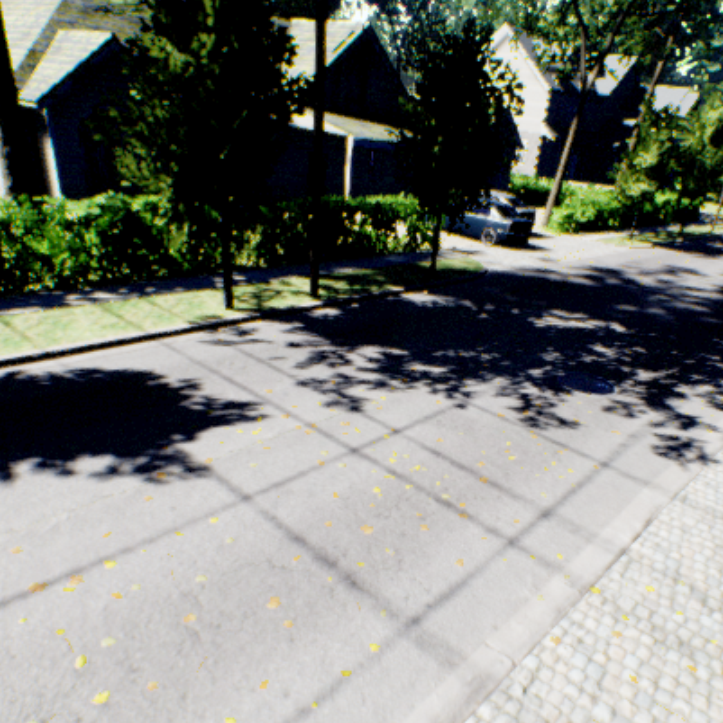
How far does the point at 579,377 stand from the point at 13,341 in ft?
33.9

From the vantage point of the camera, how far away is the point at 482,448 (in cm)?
849

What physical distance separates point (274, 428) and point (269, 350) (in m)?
3.15

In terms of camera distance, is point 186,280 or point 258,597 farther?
point 186,280

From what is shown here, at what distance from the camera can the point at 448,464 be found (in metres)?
7.98

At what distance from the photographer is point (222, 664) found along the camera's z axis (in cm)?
476

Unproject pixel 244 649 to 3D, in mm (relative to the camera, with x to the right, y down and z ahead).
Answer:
(-1012, 2527, 4902)

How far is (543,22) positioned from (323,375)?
1145 inches

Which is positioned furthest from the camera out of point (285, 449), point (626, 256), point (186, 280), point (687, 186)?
point (687, 186)

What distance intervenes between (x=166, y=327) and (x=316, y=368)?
3216mm

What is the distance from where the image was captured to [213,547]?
615cm

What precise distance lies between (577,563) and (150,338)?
8.81m

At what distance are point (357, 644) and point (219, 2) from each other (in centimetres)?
957

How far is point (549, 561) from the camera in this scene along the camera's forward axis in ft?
20.0

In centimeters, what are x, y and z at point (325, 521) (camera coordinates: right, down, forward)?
(-40, 189, 663)

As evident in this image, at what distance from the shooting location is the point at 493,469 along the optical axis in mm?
7921

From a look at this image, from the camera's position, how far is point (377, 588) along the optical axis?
222 inches

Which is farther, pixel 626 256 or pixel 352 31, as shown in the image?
pixel 352 31

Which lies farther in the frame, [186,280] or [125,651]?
[186,280]

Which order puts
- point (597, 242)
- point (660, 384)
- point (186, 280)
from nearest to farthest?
point (660, 384) < point (186, 280) < point (597, 242)

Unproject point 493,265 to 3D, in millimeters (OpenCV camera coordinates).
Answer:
(4782, -3306, 20794)

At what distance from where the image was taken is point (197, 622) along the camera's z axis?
518 cm

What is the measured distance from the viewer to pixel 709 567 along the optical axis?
6.06 meters
